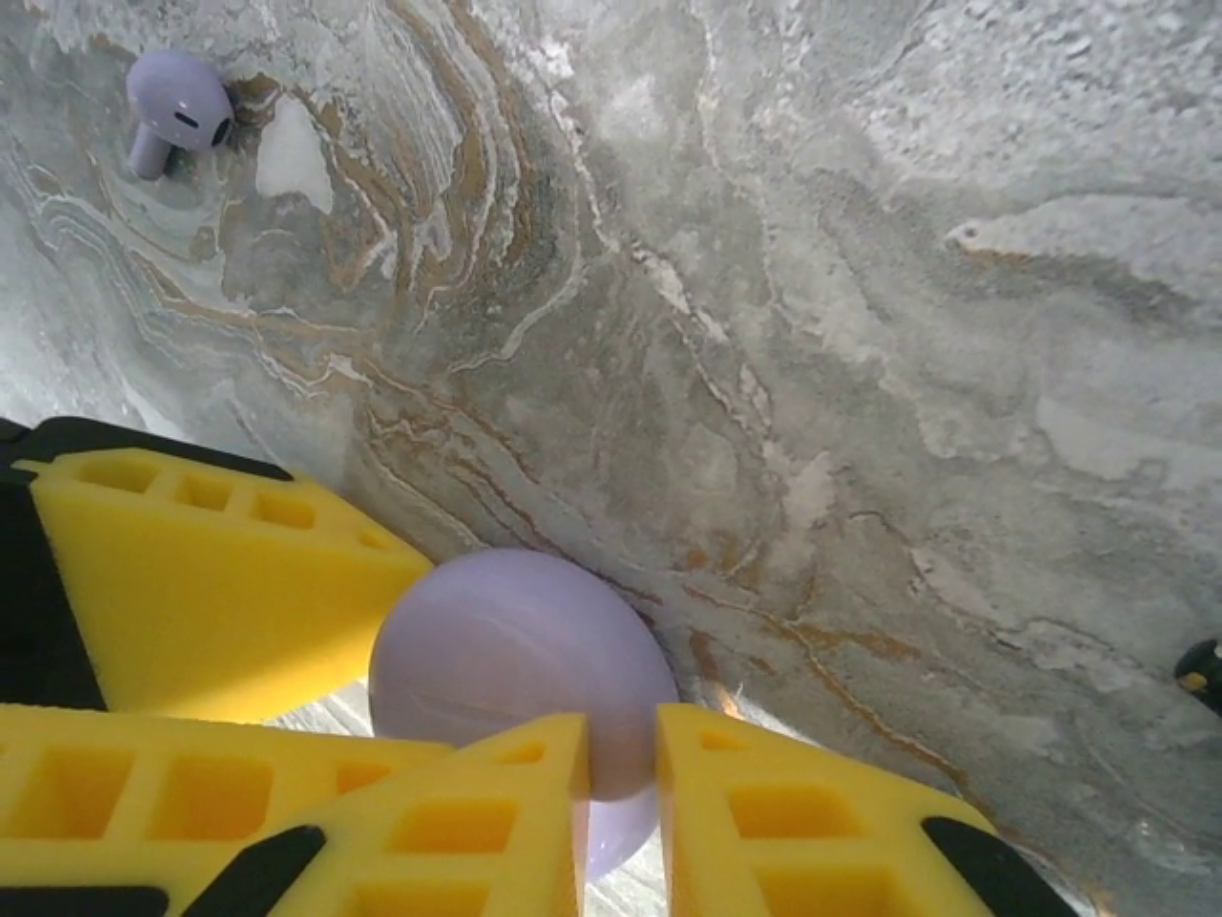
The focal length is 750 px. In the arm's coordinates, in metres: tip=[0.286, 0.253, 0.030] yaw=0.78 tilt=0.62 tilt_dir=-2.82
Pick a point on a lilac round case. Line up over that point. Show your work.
Lilac round case: pixel (506, 639)
Going straight down, the gripper lands at: (622, 741)
Offset right in the image ≈ -0.016 m
Offset up in the image ≈ 0.011 m
Image right, in the arm's axes = (cos(yaw), sin(yaw)) = (cos(0.78), sin(0.78)) = (0.711, 0.703)
Image up, in the arm's axes = (-sin(yaw), cos(yaw)) = (-0.703, 0.711)
Move = offset right × image right + offset up × image up = -0.016 × (0.711, 0.703) + 0.011 × (-0.703, 0.711) = (-0.019, -0.003) m
New position = tip + move = (0.286, 0.253) + (-0.019, -0.003) = (0.267, 0.250) m
Length of the move = √((-0.019)² + (-0.003)²) = 0.019 m
Lined up before moving (within 0.02 m)? 0.019 < 0.02, so yes
